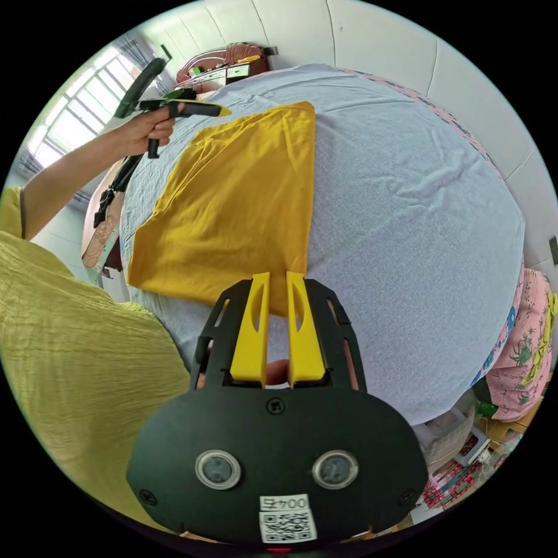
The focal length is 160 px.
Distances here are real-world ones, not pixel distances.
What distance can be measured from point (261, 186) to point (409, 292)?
0.849 feet

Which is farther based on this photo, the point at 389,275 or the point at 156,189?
the point at 156,189

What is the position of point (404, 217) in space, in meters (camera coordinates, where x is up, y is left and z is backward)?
(0.098, -0.189, -0.187)

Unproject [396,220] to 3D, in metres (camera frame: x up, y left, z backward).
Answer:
(0.092, -0.171, -0.189)

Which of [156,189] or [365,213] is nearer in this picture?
[365,213]

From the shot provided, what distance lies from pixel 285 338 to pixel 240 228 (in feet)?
0.519

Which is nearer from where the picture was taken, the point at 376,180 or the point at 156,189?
the point at 376,180

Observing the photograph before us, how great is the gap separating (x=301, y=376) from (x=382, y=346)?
170mm

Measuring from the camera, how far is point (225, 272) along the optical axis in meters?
0.206

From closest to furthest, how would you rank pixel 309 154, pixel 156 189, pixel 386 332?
pixel 386 332 < pixel 309 154 < pixel 156 189

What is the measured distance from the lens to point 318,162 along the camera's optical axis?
0.744 ft

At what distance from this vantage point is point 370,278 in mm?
187

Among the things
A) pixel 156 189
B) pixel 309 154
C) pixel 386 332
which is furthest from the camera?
pixel 156 189

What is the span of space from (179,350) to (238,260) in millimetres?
173

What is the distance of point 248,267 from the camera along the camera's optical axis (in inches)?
7.93

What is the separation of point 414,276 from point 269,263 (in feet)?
0.650

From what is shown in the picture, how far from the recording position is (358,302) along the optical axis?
0.185 metres

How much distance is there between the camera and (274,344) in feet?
0.640

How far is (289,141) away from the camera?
0.726 feet

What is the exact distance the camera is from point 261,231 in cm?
20.7

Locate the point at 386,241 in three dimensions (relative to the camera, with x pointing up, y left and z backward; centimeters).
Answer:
(5.7, -14.7, -18.9)

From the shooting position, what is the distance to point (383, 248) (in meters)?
0.188

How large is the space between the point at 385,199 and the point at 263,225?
0.191 meters
